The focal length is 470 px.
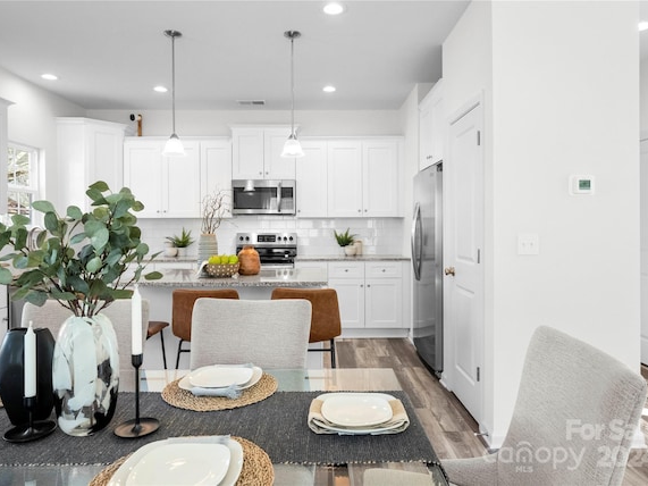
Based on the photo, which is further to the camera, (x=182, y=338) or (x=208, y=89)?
(x=208, y=89)

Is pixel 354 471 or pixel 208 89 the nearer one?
pixel 354 471

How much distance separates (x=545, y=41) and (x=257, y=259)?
2.15 metres

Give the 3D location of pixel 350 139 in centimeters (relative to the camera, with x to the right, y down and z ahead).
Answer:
(30, -121, 542)

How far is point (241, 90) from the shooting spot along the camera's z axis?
15.9 feet

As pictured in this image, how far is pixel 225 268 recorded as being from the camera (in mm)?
2956

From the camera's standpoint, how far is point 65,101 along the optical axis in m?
5.16

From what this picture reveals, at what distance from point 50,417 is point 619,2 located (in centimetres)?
315

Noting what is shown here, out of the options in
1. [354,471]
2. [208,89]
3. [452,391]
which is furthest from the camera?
[208,89]

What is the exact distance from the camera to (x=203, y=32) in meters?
3.42

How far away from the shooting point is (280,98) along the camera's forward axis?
516 centimetres

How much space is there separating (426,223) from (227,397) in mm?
2944

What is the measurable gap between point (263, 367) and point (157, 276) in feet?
2.33

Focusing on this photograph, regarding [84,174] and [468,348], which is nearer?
[468,348]

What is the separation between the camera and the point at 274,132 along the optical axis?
535cm

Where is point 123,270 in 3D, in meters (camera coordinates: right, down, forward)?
(-0.48, 0.07, 1.11)

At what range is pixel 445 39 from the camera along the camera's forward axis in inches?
139

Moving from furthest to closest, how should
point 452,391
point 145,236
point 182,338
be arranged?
point 145,236, point 452,391, point 182,338

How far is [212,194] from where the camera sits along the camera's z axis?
17.8 ft

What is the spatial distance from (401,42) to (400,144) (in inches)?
72.9

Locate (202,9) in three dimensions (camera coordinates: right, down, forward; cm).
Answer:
(-80, -154, 307)

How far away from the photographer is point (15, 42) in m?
3.60

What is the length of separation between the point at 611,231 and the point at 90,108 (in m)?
5.54
